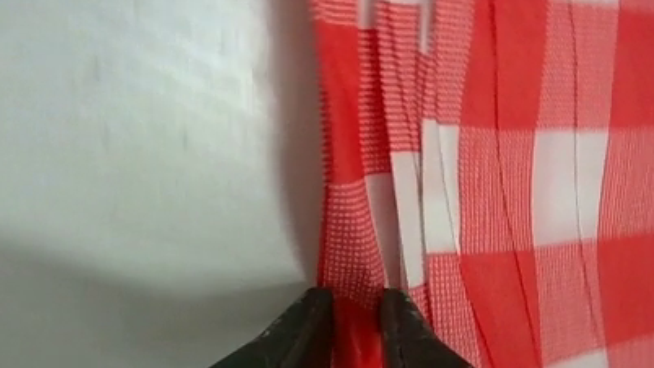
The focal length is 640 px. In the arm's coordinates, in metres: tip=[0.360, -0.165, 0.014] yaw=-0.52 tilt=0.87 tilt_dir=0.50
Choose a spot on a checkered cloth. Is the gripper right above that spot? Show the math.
Checkered cloth: at (614, 54)
Going straight down, the gripper lands at: (358, 300)
Gap right in the image: about 0.079 m
Gap up in the image: about 0.060 m
Image right, in the arm's axes = (cos(yaw), sin(yaw)) = (cos(-0.52), sin(-0.52)) = (0.868, -0.497)
Image up, in the arm's axes = (-sin(yaw), cos(yaw)) = (0.497, 0.868)
Move = gap right * image right + gap up * image up = 0.079 * (0.868, -0.497) + 0.060 * (0.497, 0.868) = (0.098, 0.013) m
New position = tip + move = (0.360, -0.165) + (0.098, 0.013) = (0.458, -0.152) m
Distance to move = sqrt(0.098^2 + 0.013^2) = 0.099 m
Lined up (within 0.02 m)? 0.099 >= 0.02, so no
